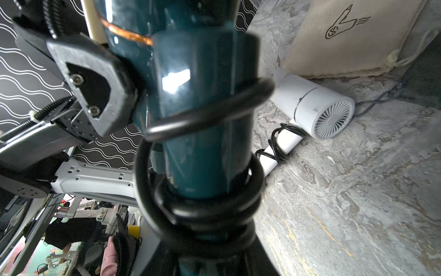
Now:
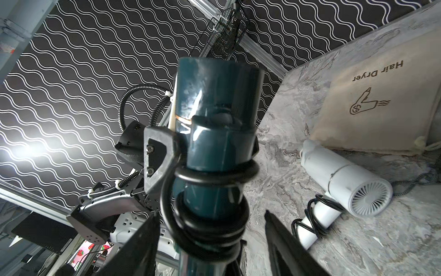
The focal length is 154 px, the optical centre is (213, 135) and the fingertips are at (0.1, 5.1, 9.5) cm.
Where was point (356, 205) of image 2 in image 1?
[318, 127]
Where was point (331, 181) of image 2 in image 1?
[298, 107]
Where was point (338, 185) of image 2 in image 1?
[305, 109]
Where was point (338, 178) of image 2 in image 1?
[306, 101]
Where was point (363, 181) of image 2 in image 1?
[330, 100]
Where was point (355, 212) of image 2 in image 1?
[316, 134]
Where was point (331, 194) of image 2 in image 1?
[296, 120]
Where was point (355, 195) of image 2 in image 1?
[320, 116]
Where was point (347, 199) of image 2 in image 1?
[312, 122]
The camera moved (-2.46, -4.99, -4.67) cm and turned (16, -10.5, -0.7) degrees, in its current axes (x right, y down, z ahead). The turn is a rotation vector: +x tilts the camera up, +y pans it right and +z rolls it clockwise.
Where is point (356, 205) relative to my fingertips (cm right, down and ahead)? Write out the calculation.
Match in image 1: (318, 127)
Lens distortion: small, but non-square pixels can throw off triangulation
Estimated depth ≈ 23.5 cm
Right of the camera ≈ 21.8 cm
Down from the camera ≈ 10.1 cm
From the fingertips = (right, down, depth) - fingertips = (21.8, 10.1, 23.5) - (0.1, 5.1, 9.5) = (21.7, 5.0, 14.0) cm
Between the fingers? no
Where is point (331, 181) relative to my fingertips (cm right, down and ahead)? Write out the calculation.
Match in image 1: (298, 107)
Lens distortion: small, but non-square pixels can throw off triangulation
Estimated depth ≈ 26.5 cm
Right of the camera ≈ 20.4 cm
Down from the camera ≈ 7.5 cm
From the fingertips = (right, down, depth) - fingertips = (20.4, 7.5, 26.5) - (0.1, 5.1, 9.5) = (20.3, 2.4, 17.0) cm
Between the fingers? no
